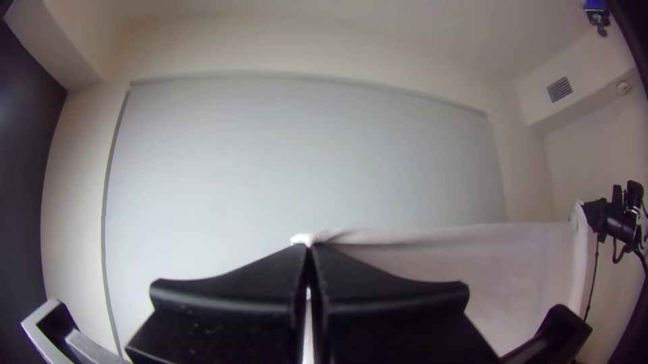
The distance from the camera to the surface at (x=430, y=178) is 83.5 cm.
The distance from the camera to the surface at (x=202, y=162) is 74.7 cm.
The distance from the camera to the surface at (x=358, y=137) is 83.0 cm.
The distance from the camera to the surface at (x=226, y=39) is 83.6 cm.
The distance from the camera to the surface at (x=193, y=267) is 66.9 cm.
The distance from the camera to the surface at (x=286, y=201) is 75.1 cm.
